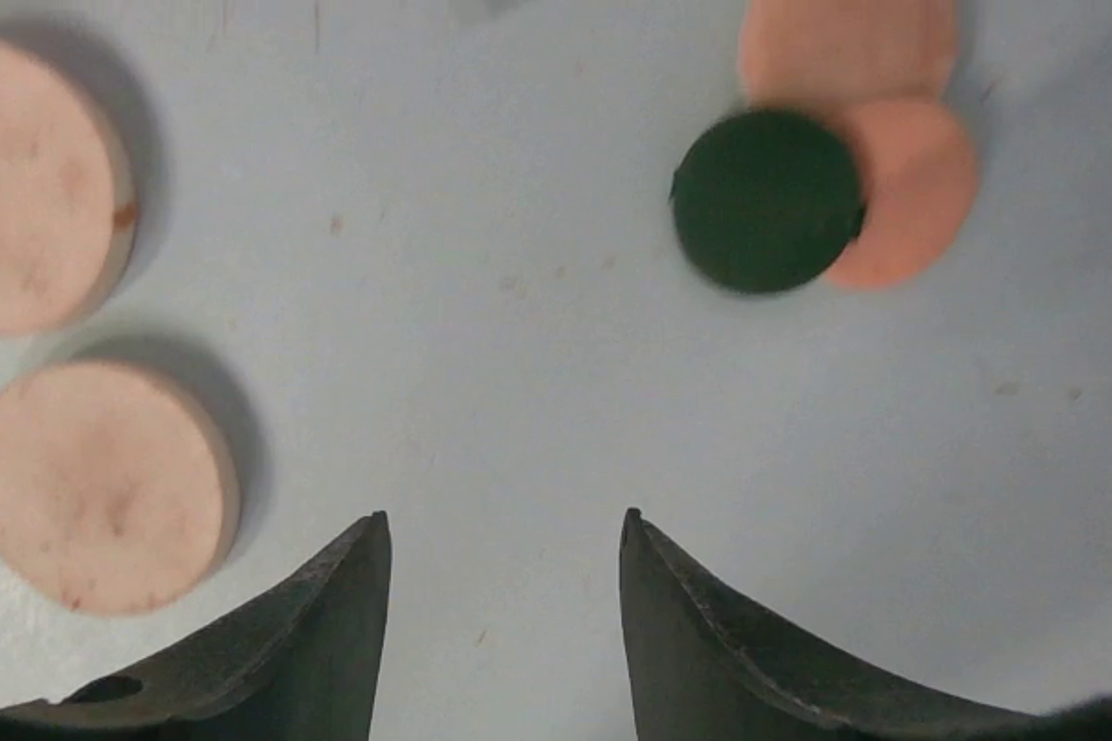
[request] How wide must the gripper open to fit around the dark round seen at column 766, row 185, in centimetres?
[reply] 5.0 centimetres.
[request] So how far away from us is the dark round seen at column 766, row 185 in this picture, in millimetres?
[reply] 220 millimetres.
